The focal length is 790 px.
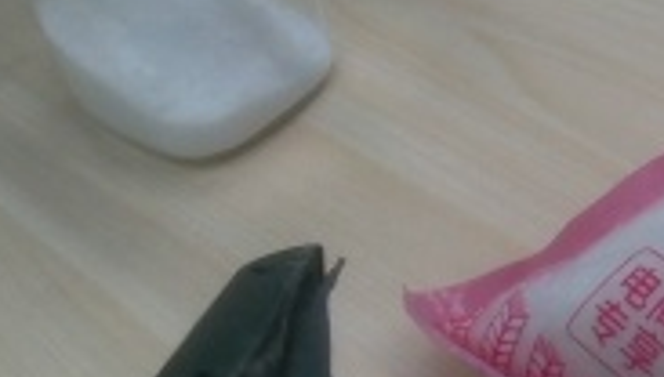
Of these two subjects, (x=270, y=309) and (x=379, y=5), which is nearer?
(x=270, y=309)

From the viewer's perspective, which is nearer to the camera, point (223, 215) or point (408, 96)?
point (223, 215)

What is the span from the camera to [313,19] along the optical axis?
0.260 meters

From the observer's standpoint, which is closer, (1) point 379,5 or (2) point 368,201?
(2) point 368,201

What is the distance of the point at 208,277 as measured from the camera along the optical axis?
0.228 metres

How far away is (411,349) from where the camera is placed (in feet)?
0.654

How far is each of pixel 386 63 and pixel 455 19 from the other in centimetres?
3.4

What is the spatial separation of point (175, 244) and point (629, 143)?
14.0cm

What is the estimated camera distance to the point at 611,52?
0.880 ft

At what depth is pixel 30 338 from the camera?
0.224 meters

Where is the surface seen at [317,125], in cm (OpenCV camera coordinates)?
(-0.4, -2.0, 26.5)

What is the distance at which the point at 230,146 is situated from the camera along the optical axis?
25.6 cm

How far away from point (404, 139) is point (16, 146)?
5.09 inches

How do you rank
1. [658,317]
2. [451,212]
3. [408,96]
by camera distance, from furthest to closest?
[408,96] > [451,212] > [658,317]

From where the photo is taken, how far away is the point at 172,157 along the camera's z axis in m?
0.265

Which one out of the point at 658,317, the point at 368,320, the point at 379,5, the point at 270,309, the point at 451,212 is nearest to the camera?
the point at 270,309

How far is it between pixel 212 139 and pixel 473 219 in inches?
3.31

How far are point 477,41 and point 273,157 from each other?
0.283 ft

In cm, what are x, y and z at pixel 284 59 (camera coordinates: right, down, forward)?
(-1.3, -3.9, 25.2)

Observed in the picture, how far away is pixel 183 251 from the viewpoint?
0.774 feet

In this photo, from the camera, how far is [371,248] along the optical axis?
225mm

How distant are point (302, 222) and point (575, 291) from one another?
0.317 ft

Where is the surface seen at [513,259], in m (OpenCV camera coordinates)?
(0.050, 0.020, 0.213)
